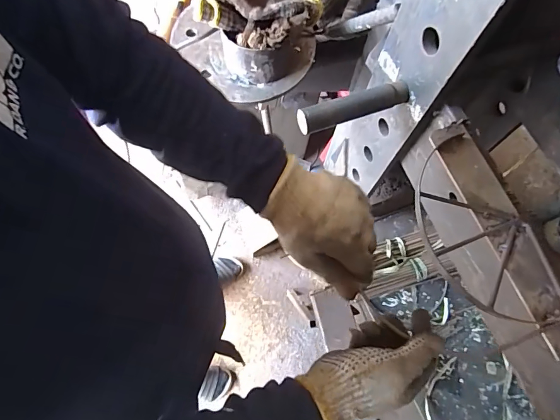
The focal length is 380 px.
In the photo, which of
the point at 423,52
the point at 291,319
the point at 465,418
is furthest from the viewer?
the point at 291,319

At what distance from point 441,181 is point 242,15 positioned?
1.257 ft

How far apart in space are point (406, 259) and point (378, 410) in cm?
67.2

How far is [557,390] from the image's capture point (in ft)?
1.564

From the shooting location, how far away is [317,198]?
1.220 feet

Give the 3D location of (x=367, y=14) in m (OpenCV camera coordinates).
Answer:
(0.126, -0.280, 0.546)

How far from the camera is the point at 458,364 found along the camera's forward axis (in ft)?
2.952

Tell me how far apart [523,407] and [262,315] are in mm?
758

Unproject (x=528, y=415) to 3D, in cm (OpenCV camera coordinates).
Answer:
(56.9, 47.1, 87.2)

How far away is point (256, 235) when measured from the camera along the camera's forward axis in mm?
1408

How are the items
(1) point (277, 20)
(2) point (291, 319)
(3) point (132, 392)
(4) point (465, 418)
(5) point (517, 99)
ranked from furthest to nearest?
(2) point (291, 319) → (4) point (465, 418) → (5) point (517, 99) → (1) point (277, 20) → (3) point (132, 392)

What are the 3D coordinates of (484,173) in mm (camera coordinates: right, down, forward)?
(242, -43, 450)

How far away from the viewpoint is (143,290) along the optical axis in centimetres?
40.3

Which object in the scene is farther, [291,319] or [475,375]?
[291,319]

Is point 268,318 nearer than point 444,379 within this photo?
No

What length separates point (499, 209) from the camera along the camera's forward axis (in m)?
0.434

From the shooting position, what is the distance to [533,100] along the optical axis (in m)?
0.684

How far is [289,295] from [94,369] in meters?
0.999

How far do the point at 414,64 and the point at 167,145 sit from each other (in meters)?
0.337

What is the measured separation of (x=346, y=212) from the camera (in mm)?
371

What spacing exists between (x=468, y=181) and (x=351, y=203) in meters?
0.169

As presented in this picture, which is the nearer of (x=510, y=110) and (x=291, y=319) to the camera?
(x=510, y=110)

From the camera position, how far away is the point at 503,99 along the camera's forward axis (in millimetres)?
734
